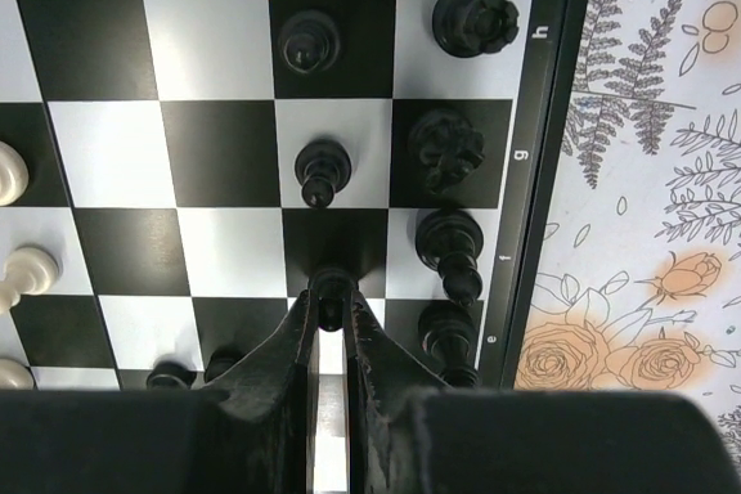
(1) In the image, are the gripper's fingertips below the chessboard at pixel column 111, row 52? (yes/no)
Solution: yes
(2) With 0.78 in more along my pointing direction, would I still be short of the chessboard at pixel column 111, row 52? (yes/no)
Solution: yes
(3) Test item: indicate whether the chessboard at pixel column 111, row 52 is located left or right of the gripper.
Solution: left
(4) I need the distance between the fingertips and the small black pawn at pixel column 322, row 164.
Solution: 1.7 in
